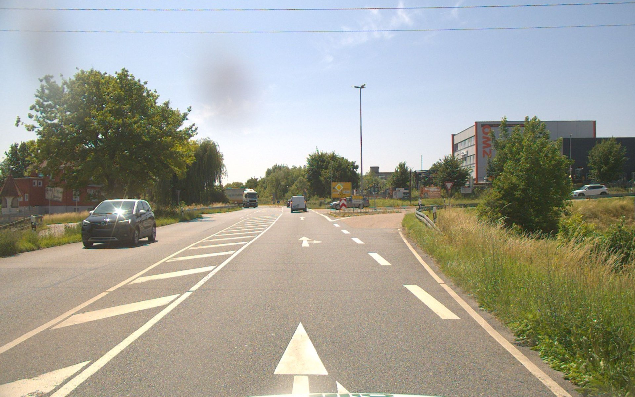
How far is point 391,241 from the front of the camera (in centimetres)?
1876

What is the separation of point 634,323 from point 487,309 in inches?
138

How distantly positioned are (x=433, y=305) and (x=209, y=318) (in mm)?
3154

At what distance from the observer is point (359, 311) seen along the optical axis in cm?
737

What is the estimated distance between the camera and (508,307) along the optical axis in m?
6.93

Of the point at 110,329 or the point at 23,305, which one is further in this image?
the point at 23,305

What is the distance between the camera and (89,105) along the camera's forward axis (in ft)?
136

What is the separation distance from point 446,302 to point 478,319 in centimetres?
106

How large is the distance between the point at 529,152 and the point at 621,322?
41621 mm

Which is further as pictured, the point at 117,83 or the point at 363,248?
the point at 117,83

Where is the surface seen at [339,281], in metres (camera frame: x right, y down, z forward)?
(0.32, 1.55, 10.07)

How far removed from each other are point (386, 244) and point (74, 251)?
976 centimetres

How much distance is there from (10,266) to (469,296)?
10.4 metres

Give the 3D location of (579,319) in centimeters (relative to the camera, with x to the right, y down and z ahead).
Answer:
(243, 112, 503)

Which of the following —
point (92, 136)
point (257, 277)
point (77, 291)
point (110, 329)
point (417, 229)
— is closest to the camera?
point (110, 329)

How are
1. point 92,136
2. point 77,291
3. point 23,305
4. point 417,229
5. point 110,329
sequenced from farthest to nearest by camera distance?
point 92,136 > point 417,229 > point 77,291 > point 23,305 > point 110,329

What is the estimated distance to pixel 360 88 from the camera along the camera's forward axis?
59737 mm

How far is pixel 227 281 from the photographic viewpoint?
33.1 ft

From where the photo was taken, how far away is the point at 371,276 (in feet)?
35.1

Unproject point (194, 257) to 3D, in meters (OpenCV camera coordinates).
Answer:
(-3.40, 1.57, 14.21)

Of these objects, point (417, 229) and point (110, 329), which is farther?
point (417, 229)

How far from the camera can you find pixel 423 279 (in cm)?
1037

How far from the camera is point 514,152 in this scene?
4441cm
